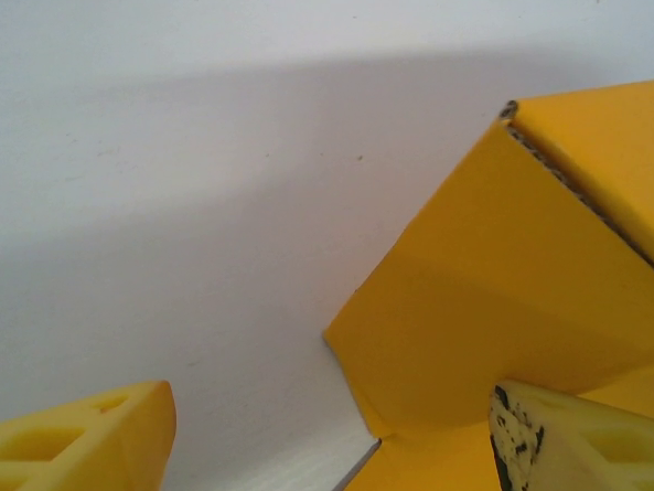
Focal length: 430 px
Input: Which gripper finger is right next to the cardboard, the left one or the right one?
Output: The right one
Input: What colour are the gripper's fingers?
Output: Yellow
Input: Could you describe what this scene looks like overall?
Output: A yellow-orange cardboard object, which looks like an open box, sits on a pale, lightly marked surface. Two yellow gripper fingers reach in from the bottom corners, and the one on the right has dark marks on its tip. Soft shadows fall across the surface.
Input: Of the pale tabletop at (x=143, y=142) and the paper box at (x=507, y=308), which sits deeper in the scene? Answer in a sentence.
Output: Between the pale tabletop at (x=143, y=142) and the paper box at (x=507, y=308), the greater distance from the camera belongs to the pale tabletop.
